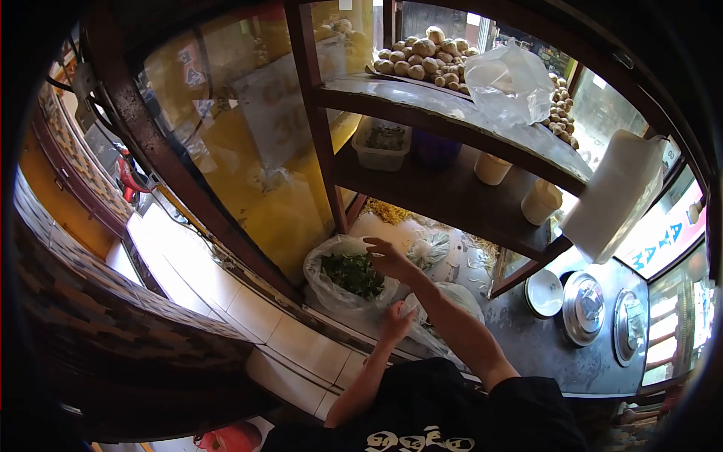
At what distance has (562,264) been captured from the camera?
0.68m

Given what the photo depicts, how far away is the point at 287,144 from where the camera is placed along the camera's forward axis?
41.6 centimetres

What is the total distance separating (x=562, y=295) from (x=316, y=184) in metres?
0.84

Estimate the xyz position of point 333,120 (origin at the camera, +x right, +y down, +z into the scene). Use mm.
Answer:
(-92, -272, 536)

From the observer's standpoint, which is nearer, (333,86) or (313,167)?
(333,86)

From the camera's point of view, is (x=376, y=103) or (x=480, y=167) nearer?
(x=376, y=103)

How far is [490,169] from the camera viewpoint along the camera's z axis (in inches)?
16.94

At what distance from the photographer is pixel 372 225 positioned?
0.78 metres

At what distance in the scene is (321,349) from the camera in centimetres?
124.4

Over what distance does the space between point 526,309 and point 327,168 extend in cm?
73.4

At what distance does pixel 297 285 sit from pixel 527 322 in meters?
0.74

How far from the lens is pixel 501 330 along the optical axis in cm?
57.4

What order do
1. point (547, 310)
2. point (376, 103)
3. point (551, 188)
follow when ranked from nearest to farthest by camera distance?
point (376, 103) < point (551, 188) < point (547, 310)

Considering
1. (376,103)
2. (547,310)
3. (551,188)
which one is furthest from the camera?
(547,310)

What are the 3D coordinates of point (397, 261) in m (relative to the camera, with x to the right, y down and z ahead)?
(0.054, 0.066, 0.453)

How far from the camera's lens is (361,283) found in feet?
1.94

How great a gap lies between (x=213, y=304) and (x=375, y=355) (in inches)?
56.86

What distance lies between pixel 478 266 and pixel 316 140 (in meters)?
0.61

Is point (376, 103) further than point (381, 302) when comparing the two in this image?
No

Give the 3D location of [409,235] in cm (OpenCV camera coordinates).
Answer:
(12.9, 2.3, 74.9)

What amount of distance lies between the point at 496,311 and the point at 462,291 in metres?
0.23

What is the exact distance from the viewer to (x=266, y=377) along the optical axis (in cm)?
101.7

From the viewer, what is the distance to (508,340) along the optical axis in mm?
552
